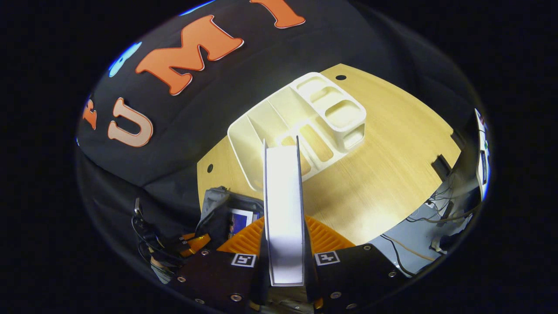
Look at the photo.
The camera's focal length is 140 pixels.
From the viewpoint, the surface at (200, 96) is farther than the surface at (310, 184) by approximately 0.074 m.
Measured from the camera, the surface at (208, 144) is 0.717 m away.
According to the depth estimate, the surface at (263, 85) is 0.541 m from the camera.
